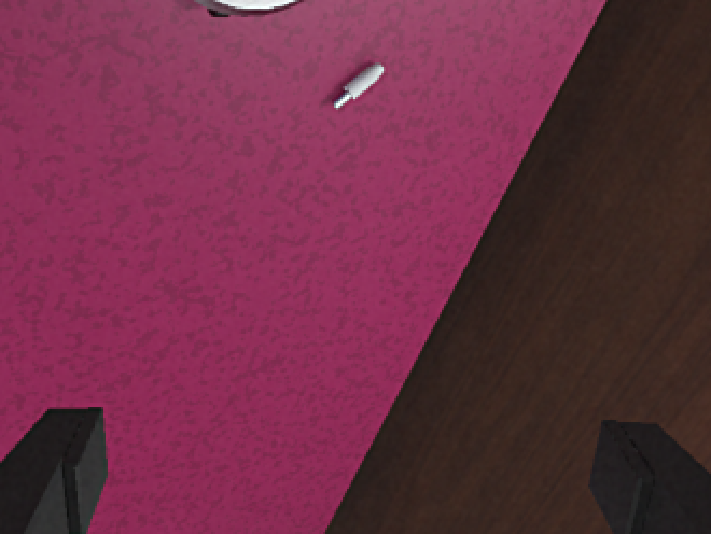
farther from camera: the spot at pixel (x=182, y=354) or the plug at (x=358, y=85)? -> spot at pixel (x=182, y=354)
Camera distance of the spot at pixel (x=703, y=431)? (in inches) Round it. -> 28
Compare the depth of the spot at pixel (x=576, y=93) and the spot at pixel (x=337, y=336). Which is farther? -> spot at pixel (x=576, y=93)
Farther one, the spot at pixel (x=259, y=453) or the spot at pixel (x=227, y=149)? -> spot at pixel (x=259, y=453)
